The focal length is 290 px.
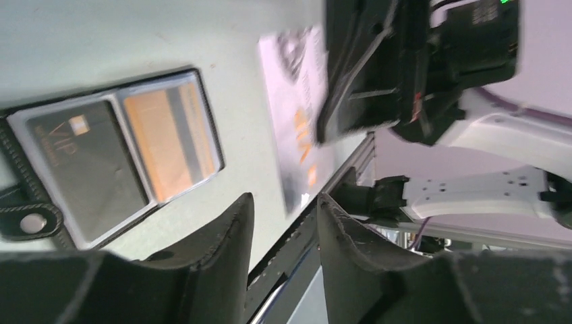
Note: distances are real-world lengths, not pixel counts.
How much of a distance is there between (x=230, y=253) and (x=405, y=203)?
474 mm

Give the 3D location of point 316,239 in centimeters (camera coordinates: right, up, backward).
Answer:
(5.2, -13.8, -52.7)

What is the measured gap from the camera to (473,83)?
0.252 meters

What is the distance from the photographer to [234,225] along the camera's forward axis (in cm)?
9.7

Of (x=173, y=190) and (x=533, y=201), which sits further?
(x=533, y=201)

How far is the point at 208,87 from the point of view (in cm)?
29.2

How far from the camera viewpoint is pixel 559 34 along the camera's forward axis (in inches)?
22.45

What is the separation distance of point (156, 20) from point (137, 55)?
0.120 feet

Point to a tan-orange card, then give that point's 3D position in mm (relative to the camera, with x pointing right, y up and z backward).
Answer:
(172, 144), at (-97, 15, -242)

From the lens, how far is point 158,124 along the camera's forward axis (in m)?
0.231

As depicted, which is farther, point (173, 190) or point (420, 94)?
point (173, 190)

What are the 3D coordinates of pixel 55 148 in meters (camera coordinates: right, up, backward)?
(-0.142, 0.009, -0.176)

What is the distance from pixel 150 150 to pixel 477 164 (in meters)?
0.793

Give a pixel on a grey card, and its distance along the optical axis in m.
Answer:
[88, 169], 0.193 m

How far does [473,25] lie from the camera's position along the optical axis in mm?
226

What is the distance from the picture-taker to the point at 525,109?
30.1 centimetres

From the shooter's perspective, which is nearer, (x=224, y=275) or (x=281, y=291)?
(x=224, y=275)

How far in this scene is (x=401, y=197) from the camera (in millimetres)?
514

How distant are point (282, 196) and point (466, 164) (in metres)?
0.584
